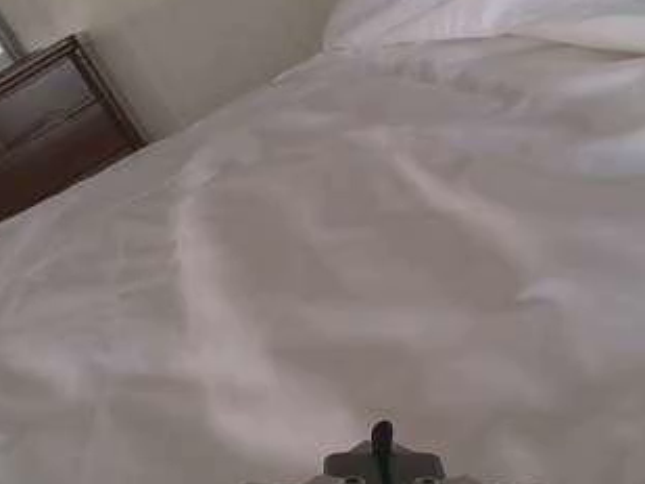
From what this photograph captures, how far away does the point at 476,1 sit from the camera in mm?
751

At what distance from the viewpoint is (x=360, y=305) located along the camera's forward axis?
40.4cm

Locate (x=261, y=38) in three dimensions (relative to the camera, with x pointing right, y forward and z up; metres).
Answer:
(-0.237, 3.278, 0.801)

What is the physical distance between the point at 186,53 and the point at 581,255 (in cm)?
305.4

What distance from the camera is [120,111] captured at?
2827 millimetres

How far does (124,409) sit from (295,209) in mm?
189

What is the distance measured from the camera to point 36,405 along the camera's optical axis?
527 mm

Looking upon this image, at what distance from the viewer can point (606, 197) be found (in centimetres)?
38.6

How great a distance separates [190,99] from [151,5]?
378 millimetres

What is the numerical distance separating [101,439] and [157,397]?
37 mm

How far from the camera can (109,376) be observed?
1.669 feet

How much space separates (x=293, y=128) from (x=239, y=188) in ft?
0.406

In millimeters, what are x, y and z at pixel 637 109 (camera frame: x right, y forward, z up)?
(180, 466, 75)

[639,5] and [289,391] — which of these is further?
[639,5]

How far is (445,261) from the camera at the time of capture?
0.401m

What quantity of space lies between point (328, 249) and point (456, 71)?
1.130ft

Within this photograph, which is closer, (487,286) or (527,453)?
(527,453)

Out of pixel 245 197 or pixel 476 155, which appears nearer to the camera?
pixel 476 155

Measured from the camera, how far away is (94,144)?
9.245 ft

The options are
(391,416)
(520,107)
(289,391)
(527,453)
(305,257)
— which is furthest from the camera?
(520,107)

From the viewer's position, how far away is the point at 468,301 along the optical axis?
358 millimetres

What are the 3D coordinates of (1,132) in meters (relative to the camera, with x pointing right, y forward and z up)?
(-1.067, 2.755, 0.362)

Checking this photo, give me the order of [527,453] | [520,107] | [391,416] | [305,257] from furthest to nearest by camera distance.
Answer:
[520,107] → [305,257] → [391,416] → [527,453]
